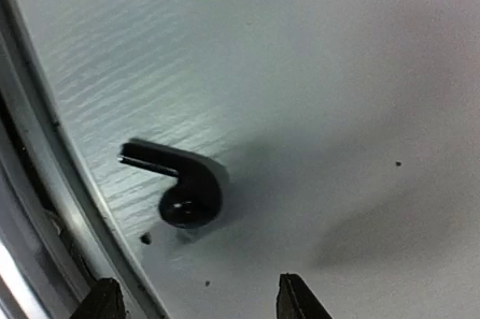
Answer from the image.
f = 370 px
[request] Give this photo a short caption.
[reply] A black earbud lying on a pale surface.
[request] How far in the gripper's pointing direction does the loose black stemmed earbud @ (184, 184) lie beyond the fingertips?
[reply] Approximately 20 mm
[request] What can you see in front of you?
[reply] I see a small black earbud with a stem on a pale grey surface scattered with a few dark specks, with a metallic edge along the left and dark gripper tips at the bottom.
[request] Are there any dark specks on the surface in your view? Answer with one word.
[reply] Yes
